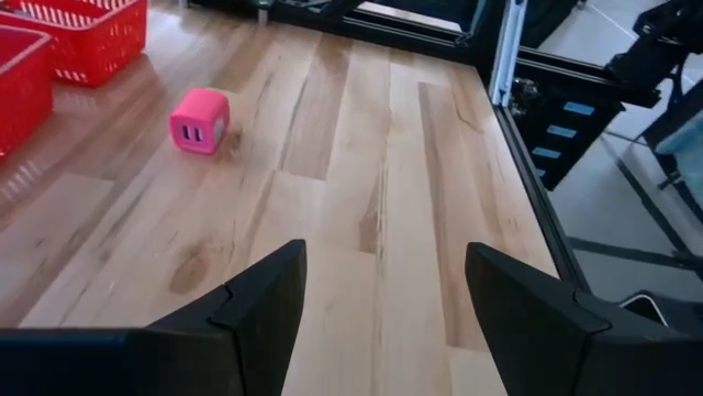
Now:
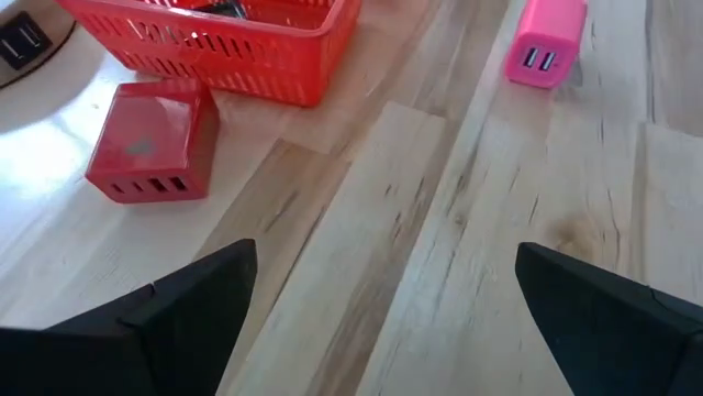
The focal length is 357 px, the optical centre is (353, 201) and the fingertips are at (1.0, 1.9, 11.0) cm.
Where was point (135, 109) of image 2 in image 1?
out of view
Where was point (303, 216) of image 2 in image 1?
out of view
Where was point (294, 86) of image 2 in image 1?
out of view
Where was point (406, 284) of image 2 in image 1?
[36, 311]
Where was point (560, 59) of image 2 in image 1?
[205, 133]
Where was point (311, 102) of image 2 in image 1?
out of view
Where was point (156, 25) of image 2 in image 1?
out of view
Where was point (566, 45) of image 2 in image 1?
[205, 123]
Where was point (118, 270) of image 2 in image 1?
out of view
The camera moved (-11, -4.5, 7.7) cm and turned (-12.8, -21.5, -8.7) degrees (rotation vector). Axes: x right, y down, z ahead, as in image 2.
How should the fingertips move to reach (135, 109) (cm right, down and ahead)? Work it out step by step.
Same point in image 1: out of view, so can't triangulate
Estimated depth ≈ 17.3 cm
Right of the camera = (x - centre x) × depth / focal length = (135 - 353) × 17.3 / 357 = -10.6 cm
Down from the camera = (y - centre y) × depth / focal length = (109 - 201) × 17.3 / 357 = -4.5 cm
From the fingertips = (right, down, depth) - fingertips = (-10.6, -4.5, 17.3) - (1.0, 1.9, 11.0) = (-11.6, -6.4, 6.3) cm
If I closed now, would that point be between the fingertips? no
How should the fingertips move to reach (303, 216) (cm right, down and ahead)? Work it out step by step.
Same point in image 1: out of view, so can't triangulate
Estimated depth ≈ 17.2 cm
Right of the camera = (x - centre x) × depth / focal length = (303 - 353) × 17.2 / 357 = -2.4 cm
Down from the camera = (y - centre y) × depth / focal length = (216 - 201) × 17.2 / 357 = 0.7 cm
From the fingertips = (right, down, depth) - fingertips = (-2.4, 0.7, 17.2) - (1.0, 1.9, 11.0) = (-3.4, -1.2, 6.2) cm
If I closed now, would that point be between the fingertips? no
